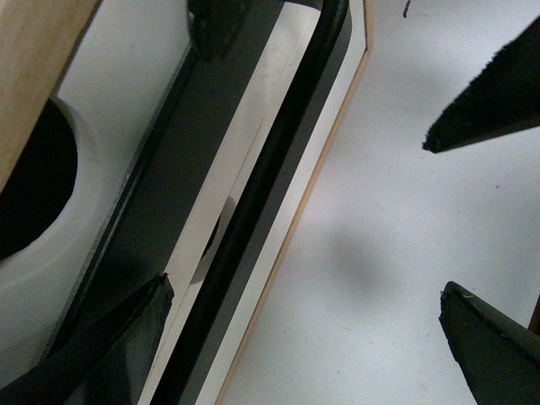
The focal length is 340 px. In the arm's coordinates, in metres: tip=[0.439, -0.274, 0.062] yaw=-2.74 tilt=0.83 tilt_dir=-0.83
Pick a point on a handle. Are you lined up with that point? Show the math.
Handle: at (254, 203)
Where the gripper would land if lowered vertically: (350, 287)
Gap right in the image ≈ -0.006 m
Gap up in the image ≈ 0.019 m
Image right, in the arm's axes = (cos(yaw), sin(yaw)) = (cos(-2.74), sin(-2.74)) = (-0.920, -0.391)
Image up, in the arm's axes = (-sin(yaw), cos(yaw)) = (0.391, -0.920)
Move = gap right × image right + gap up × image up = -0.006 × (-0.920, -0.391) + 0.019 × (0.391, -0.920) = (0.013, -0.015) m
Goal = tip + move = (0.439, -0.274) + (0.013, -0.015) = (0.452, -0.289) m
Length of the move = √(0.013² + (-0.015)²) = 0.01985 m
Lined up (within 0.02 m)? 0.01985 < 0.02, so yes
